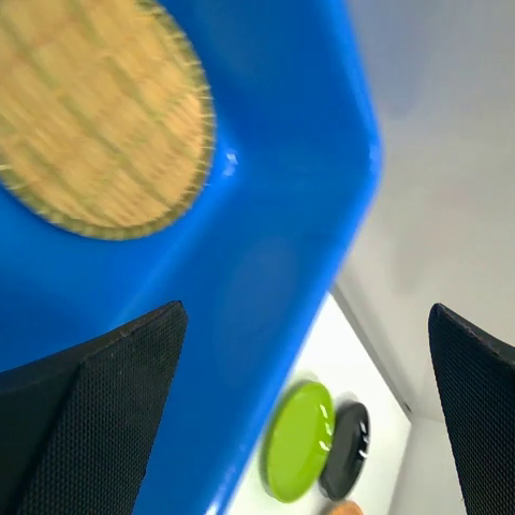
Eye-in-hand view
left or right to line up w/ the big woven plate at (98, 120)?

left

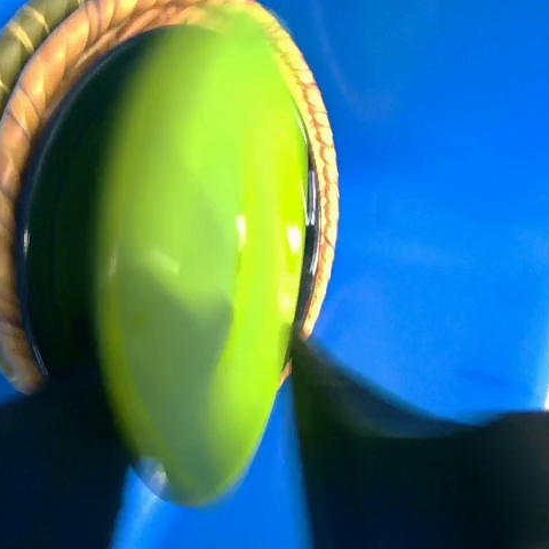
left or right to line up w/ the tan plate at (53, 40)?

left

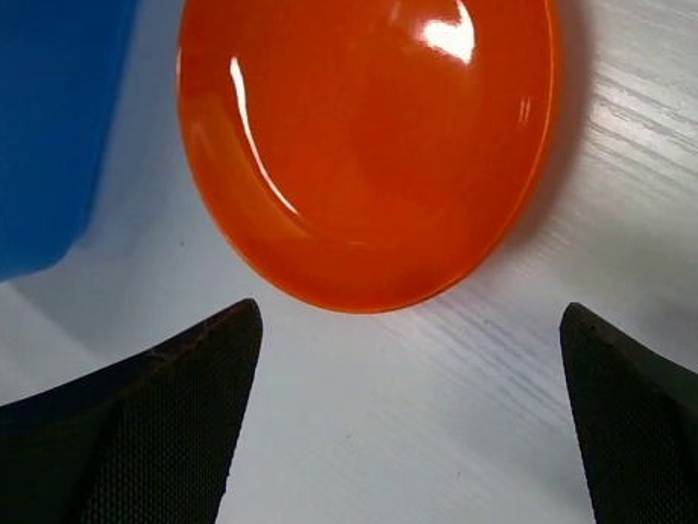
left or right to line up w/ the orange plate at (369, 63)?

left

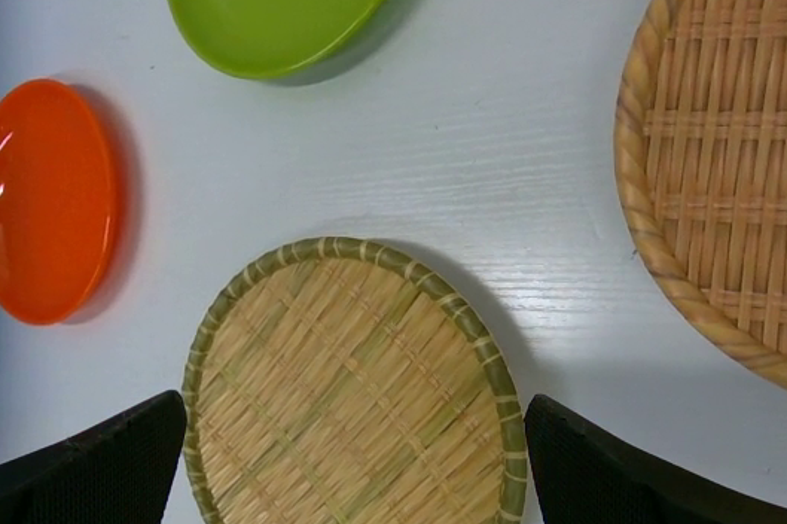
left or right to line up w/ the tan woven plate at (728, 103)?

right

